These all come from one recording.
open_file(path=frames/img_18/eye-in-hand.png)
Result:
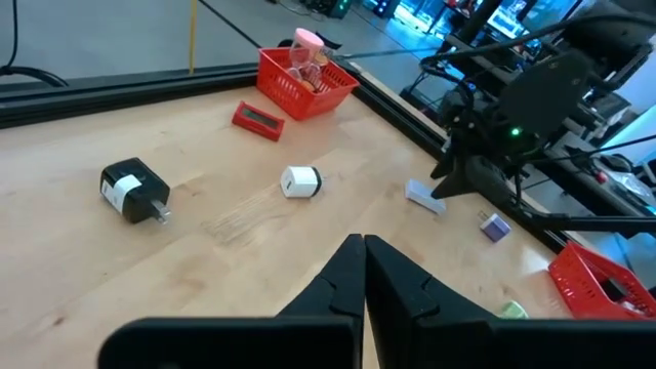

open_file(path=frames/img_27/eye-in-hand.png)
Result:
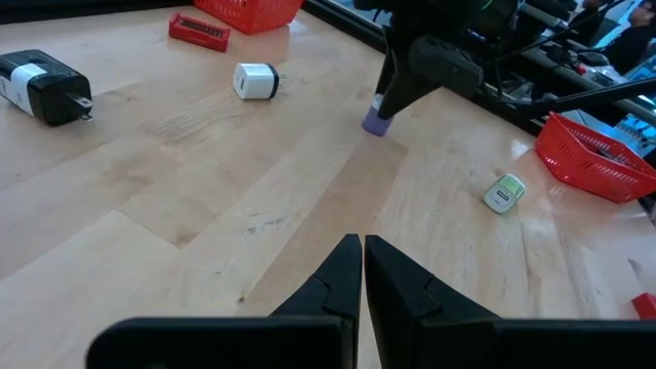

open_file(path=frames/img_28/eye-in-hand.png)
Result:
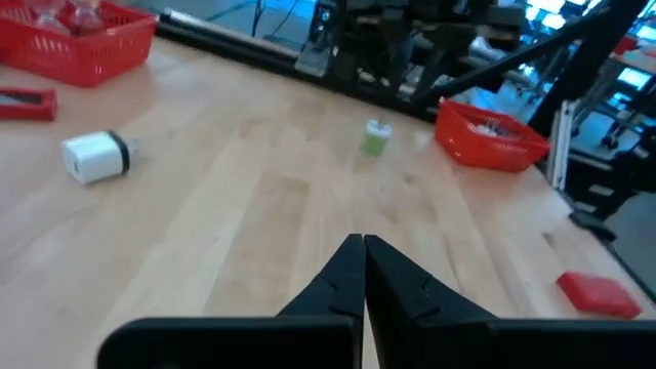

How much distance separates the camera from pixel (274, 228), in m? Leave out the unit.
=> 0.269
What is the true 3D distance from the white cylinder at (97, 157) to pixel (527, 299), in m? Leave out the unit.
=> 0.365
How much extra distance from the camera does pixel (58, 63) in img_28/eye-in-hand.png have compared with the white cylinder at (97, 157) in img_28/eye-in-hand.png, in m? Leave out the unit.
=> 0.093
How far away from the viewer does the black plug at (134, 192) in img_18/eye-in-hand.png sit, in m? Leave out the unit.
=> 0.241
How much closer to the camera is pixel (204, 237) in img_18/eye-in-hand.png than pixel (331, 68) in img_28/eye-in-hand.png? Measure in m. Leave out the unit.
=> 0.277
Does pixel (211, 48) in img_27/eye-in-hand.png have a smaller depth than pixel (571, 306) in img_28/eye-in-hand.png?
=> No.
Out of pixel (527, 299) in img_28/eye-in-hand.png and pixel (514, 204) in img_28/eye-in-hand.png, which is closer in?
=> pixel (527, 299) in img_28/eye-in-hand.png
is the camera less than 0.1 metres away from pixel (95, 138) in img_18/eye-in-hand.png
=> No.
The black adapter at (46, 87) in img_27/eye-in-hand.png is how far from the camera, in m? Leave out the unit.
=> 0.198
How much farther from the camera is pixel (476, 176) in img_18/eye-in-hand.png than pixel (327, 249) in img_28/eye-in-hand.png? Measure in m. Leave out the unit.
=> 0.105
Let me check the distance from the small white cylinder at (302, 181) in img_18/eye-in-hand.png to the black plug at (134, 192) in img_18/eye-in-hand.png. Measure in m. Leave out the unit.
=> 0.159
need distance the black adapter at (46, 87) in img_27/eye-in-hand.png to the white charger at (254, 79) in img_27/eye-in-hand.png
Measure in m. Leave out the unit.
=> 0.155
